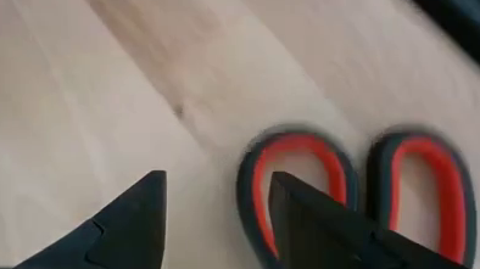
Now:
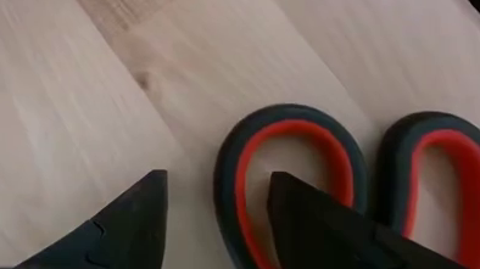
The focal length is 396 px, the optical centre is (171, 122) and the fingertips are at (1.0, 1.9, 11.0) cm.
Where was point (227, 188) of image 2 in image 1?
[247, 195]
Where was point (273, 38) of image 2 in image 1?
[279, 73]
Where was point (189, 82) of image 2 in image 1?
[215, 110]
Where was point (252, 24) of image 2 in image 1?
[262, 62]
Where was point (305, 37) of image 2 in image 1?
[305, 71]
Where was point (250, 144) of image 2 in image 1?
[263, 156]
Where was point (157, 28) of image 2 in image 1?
[187, 66]
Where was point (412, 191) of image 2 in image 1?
[394, 190]
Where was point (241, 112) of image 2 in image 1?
[256, 132]
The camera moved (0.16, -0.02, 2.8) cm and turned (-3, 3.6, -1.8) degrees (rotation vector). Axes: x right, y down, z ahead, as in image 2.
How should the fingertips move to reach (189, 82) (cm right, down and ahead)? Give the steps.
In image 1: (215, 110)
Lens distortion: small
Corrected for the turn = (215, 110) rotated by (3, -3.6, 1.8) degrees = (191, 90)
Disparity in y = 90 - 82 = 8 px, too small to triangulate
Depth: about 10.5 cm
Right of the camera = (x - centre x) * depth / focal length = (189 - 171) * 10.5 / 396 = 0.5 cm
Down from the camera = (y - centre y) * depth / focal length = (82 - 122) * 10.5 / 396 = -1.1 cm
Offset = (right, down, depth) - fingertips = (0.5, -1.1, 10.5) - (1.0, 1.9, 11.0) = (-0.5, -3.0, -0.5) cm
Would the fingertips close on that exact spot? no
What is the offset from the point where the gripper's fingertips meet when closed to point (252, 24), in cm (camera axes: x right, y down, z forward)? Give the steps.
In image 1: (262, 62)
Lens distortion: small
Corrected for the turn = (262, 62) rotated by (3, -3.6, 1.8) degrees = (239, 44)
Disparity in y = 44 - 24 = 20 px
Pixels from centre = 44 - 122 = -78 px
Depth = (focal length * move down - pixels from centre * move ahead) / disparity = (396 * (-0.02) - (-78) * 2.8) / 20 = (-7.92 - (-218.4)) / 20 = 210.48 / 20 = 10.5 cm
Right of the camera = (x - centre x) * depth / focal length = (252 - 171) * 10.5 / 396 = 2.1 cm
Down from the camera = (y - centre y) * depth / focal length = (24 - 122) * 10.5 / 396 = -2.6 cm
Offset = (right, down, depth) - fingertips = (2.1, -2.6, 10.5) - (1.0, 1.9, 11.0) = (1.1, -4.5, -0.5) cm
Would the fingertips close on that exact spot? no
